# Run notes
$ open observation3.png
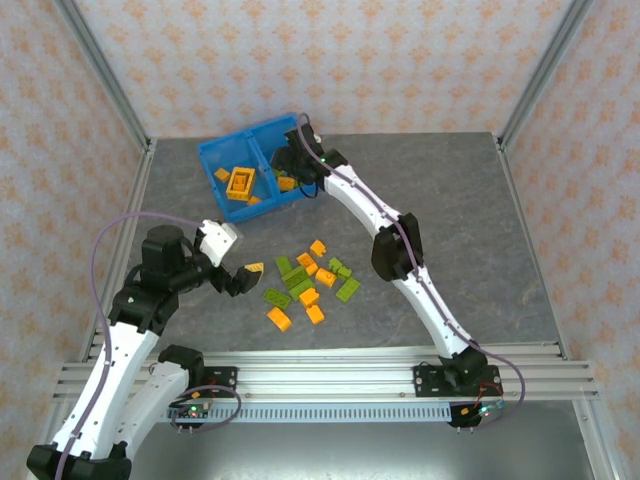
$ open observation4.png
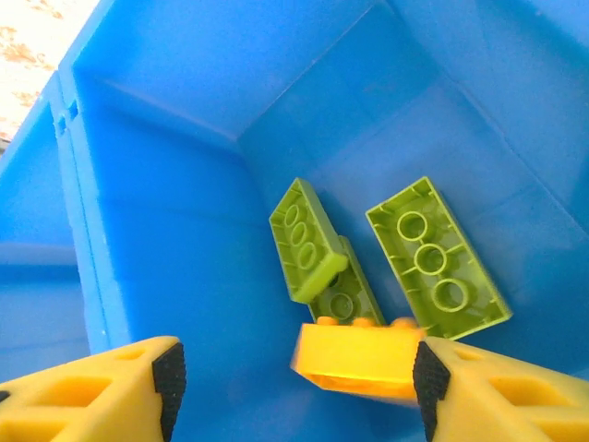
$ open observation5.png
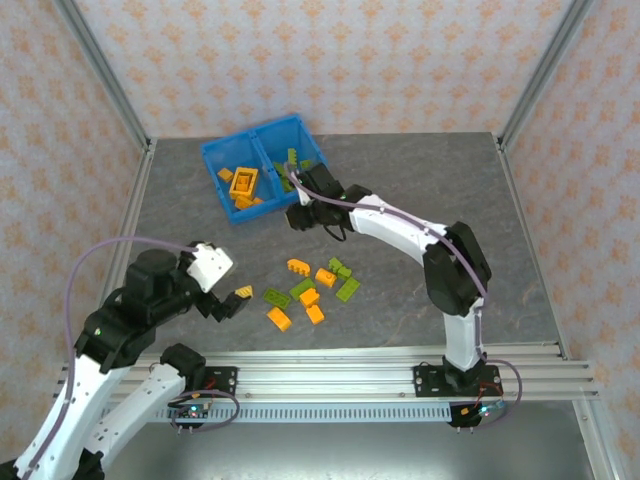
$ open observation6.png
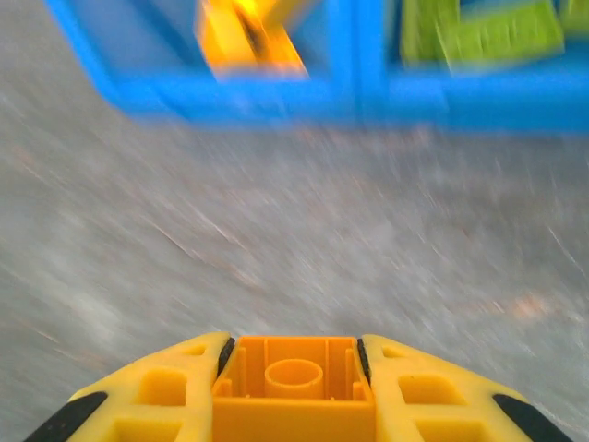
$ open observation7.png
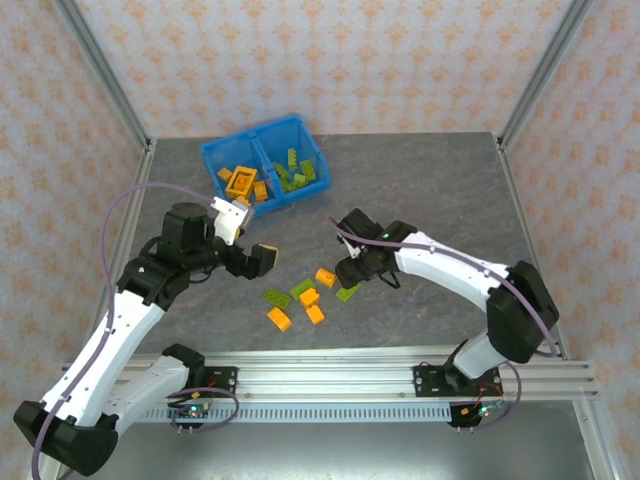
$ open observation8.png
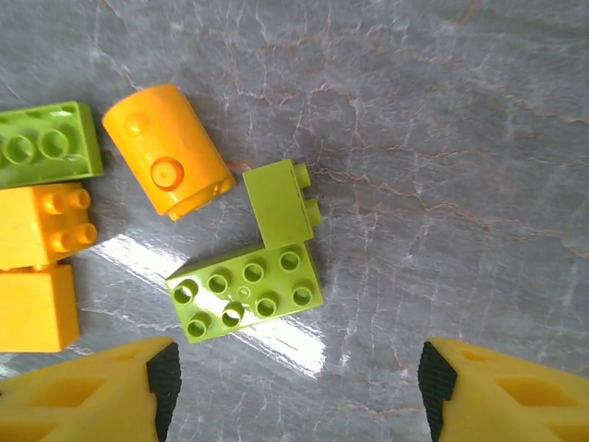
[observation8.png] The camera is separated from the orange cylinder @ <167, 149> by 5 in.
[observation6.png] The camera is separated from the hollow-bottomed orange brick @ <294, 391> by 3 in.
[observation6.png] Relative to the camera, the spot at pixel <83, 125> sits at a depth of 11 in.
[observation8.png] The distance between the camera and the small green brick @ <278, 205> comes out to 5 in.
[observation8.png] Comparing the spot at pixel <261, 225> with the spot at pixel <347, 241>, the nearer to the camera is the spot at pixel <261, 225>.
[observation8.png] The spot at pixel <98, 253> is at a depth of 7 in.
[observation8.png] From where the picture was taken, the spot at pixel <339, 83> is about 6 in away.
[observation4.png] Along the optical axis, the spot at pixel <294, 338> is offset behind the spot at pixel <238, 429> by 2 in.
